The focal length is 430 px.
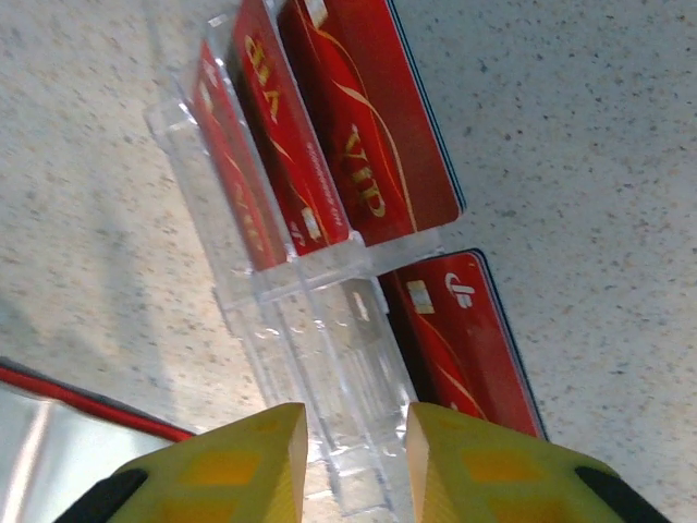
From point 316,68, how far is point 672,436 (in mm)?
255

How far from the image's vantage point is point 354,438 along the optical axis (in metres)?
0.233

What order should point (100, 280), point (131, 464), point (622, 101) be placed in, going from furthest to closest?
point (100, 280) → point (622, 101) → point (131, 464)

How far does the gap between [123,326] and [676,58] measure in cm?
31.8

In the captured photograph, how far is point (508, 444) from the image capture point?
70mm

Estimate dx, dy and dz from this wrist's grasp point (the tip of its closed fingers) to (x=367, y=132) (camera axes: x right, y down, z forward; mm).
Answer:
(4, -75, 35)

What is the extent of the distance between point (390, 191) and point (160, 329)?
0.166 meters

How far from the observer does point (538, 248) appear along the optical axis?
21.9 centimetres

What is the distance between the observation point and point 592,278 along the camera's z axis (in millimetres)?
220

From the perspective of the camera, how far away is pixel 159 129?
223 mm

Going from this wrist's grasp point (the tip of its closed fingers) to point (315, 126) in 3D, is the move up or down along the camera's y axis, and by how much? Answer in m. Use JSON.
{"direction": "up", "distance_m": 0.082}

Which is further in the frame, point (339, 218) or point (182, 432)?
point (182, 432)

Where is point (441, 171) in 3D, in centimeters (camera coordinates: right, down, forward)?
(2.4, -2.4, 11.1)

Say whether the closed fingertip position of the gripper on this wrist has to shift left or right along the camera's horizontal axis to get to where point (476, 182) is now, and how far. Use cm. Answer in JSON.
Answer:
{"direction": "right", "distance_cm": 6.3}

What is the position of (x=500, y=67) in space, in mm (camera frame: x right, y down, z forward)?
(76, -100, 213)

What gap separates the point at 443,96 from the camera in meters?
0.215

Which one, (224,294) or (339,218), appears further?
(224,294)

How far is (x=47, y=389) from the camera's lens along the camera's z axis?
0.772 ft

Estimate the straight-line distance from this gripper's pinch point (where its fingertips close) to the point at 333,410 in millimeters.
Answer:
146

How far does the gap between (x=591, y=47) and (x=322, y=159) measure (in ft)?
0.553

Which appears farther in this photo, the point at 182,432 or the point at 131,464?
the point at 182,432

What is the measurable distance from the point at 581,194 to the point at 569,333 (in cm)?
7.3

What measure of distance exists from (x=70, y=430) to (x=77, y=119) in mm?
169

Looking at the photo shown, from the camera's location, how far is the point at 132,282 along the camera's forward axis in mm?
231

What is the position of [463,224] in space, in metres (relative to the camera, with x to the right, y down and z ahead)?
(0.058, -0.021, 0.220)

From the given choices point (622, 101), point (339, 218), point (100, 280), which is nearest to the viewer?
point (339, 218)

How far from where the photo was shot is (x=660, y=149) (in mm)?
213
